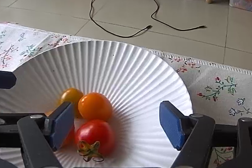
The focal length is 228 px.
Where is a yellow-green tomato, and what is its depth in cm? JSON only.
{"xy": [72, 95], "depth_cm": 23.0}
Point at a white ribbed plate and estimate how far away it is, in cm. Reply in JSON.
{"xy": [118, 65], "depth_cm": 26.0}
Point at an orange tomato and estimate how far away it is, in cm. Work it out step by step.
Pixel: (95, 107)
Edge pixels: (78, 107), (111, 107)
Span in pixels = 111 − 78 = 33 px
Actual span ≈ 3.3 cm
Distance from the camera = focal length × actual span / span in pixels = 228 × 3.3 / 33 = 22.8 cm
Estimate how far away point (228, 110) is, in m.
0.23
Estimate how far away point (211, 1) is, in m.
1.01
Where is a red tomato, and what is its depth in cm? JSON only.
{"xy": [95, 137], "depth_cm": 18.3}
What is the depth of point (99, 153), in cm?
18.1
